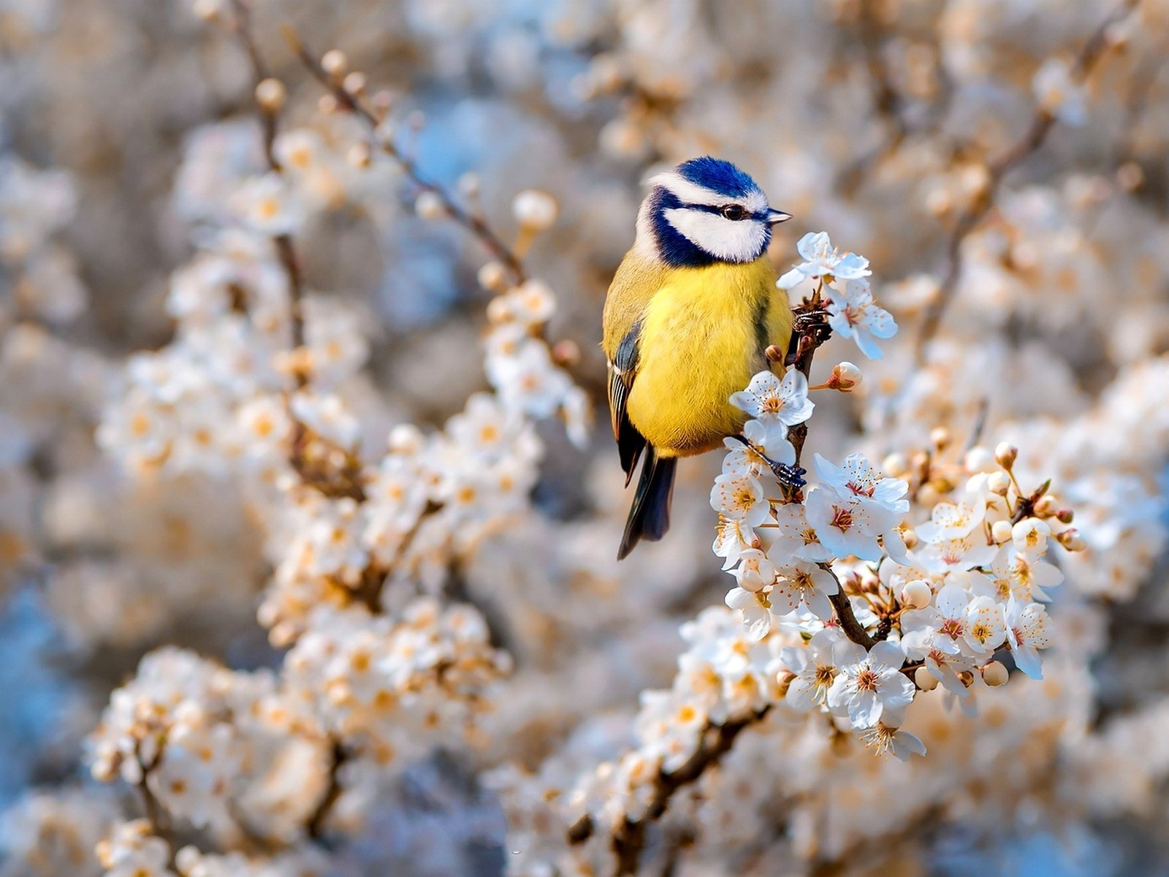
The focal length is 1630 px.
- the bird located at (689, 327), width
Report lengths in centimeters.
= 4.8
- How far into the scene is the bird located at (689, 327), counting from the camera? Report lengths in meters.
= 0.411
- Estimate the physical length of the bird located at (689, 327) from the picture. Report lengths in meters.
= 0.105
